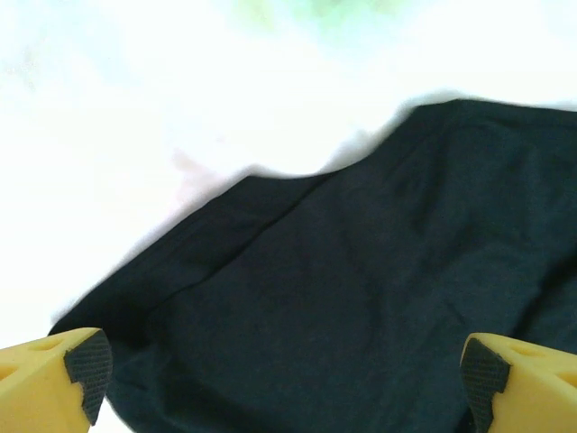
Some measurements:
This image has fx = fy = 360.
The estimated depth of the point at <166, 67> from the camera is 18.7 cm.
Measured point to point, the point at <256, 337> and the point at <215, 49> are 17.1 cm apart.
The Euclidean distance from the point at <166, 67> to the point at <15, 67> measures 6.9 cm.
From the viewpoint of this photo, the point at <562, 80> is 27.6 cm away.
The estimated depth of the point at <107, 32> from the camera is 17.6 cm.
